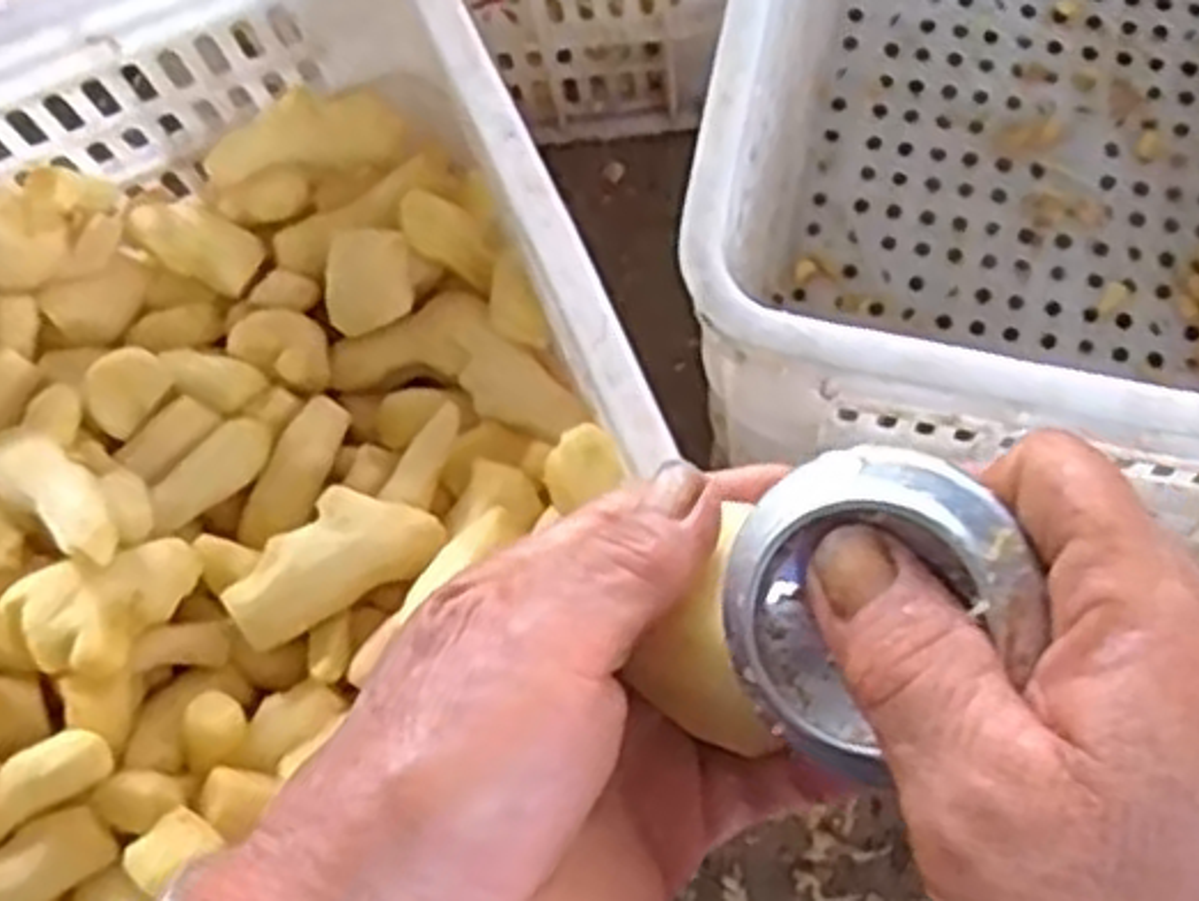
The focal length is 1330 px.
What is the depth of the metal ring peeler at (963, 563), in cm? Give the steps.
Endpoints: (752, 700), (999, 500)
Physical size: about 6.1 cm
Size in pixels = sqrt((999 - 752)^2 + (700 - 500)^2) = 318 px
Distance from the camera = focal length * physical size / size in pixels = 1330 * 6.1 / 318 = 25.5 cm
